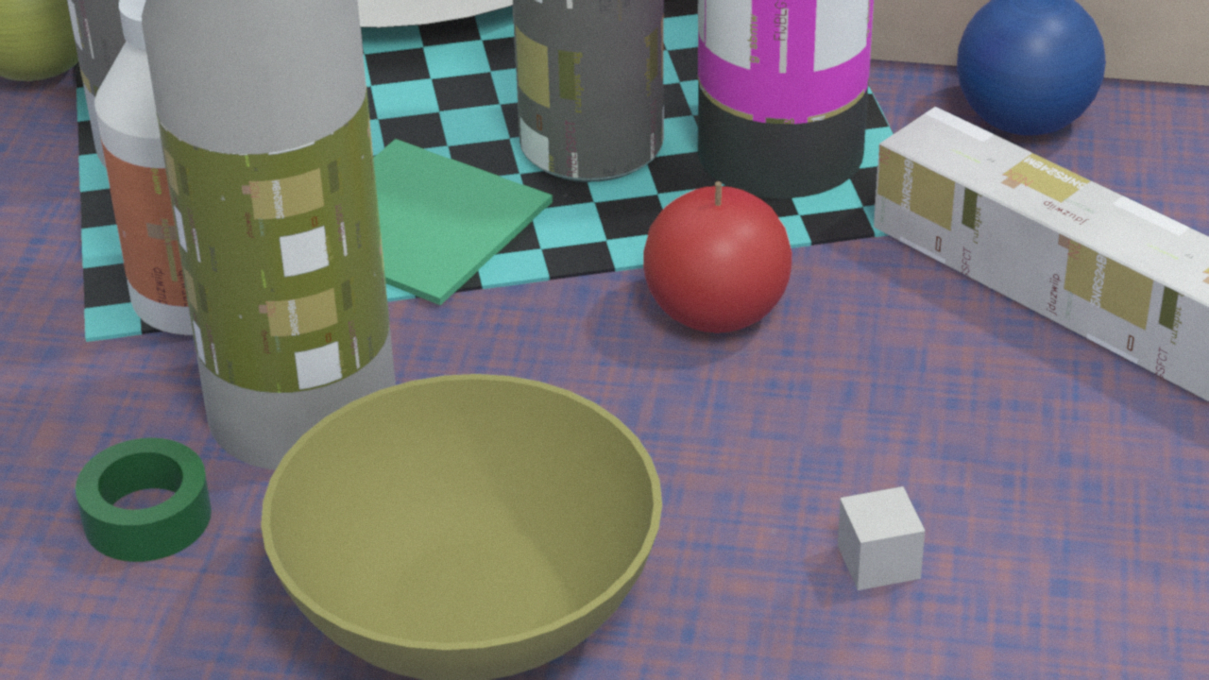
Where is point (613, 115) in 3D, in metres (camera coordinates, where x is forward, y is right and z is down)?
(1.047, 0.004, -0.098)

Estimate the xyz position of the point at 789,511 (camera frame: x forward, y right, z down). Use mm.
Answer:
(907, 70, 65)

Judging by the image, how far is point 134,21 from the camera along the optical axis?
91.8 centimetres

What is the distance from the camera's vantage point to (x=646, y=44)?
3.400 ft

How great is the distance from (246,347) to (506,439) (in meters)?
0.10

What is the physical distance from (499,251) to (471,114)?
108mm

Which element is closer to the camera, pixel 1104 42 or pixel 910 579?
pixel 910 579

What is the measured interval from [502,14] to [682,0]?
0.09m

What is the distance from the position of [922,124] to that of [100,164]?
0.37 m

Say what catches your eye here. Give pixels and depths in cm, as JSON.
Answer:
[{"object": "ball", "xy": [1030, 64], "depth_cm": 105.2}, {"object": "tile", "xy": [444, 218], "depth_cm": 104.7}]

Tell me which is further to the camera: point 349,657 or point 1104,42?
point 1104,42

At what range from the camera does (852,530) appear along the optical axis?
86.8cm

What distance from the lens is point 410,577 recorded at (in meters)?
0.88

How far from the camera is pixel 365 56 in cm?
115.8

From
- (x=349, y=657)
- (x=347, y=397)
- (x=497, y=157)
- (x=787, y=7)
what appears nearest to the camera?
(x=349, y=657)

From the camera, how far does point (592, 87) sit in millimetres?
1036

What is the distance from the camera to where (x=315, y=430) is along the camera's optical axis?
872 mm

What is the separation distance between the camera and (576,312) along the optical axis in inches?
39.52
